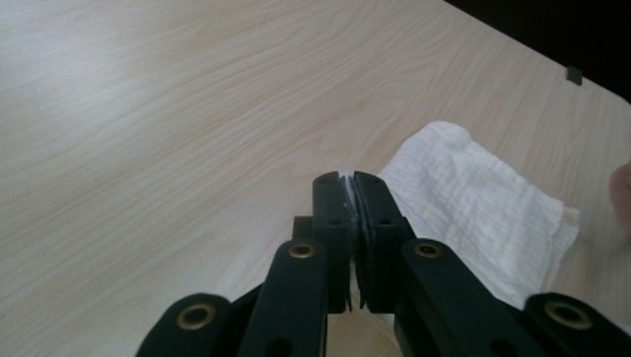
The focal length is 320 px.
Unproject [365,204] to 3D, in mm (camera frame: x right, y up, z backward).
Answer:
(14, -7, -89)

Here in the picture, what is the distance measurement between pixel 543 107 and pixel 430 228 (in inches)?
10.62

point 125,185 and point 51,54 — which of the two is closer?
point 125,185

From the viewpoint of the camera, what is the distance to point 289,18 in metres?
0.36

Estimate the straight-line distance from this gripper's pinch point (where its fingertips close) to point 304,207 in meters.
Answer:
0.11

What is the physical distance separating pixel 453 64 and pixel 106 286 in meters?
0.40

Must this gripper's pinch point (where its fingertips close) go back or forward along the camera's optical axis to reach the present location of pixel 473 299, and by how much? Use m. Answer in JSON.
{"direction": "back", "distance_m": 0.058}

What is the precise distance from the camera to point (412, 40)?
0.40 meters

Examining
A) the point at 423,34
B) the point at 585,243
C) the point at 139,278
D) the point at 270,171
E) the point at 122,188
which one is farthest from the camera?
the point at 423,34

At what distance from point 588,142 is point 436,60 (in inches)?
7.50

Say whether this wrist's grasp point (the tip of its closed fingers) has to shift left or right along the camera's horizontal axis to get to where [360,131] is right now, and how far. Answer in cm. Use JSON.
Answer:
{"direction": "right", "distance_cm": 2.9}

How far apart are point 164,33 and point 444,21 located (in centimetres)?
37.2

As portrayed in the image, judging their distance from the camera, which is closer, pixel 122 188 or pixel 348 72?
pixel 122 188

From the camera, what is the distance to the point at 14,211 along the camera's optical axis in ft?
0.57

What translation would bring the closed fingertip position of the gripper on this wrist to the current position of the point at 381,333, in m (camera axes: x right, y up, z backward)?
(0.028, -0.080, -0.068)

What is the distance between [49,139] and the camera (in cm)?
20.5

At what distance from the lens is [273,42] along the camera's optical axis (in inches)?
12.87

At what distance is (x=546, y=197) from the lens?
27.6cm

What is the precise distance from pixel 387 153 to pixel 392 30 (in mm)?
216

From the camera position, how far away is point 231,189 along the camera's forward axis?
214mm

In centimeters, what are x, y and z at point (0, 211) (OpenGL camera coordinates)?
(-16.9, -1.8, -17.3)

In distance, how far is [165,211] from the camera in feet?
0.64

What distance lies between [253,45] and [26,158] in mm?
206

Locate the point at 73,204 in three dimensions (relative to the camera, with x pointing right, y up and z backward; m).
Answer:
(-0.139, -0.015, -0.184)

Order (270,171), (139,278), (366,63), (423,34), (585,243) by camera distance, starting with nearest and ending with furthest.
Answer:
1. (139,278)
2. (270,171)
3. (585,243)
4. (366,63)
5. (423,34)

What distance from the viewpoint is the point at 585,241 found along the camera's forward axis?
263 mm

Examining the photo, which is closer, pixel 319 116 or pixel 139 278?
pixel 139 278
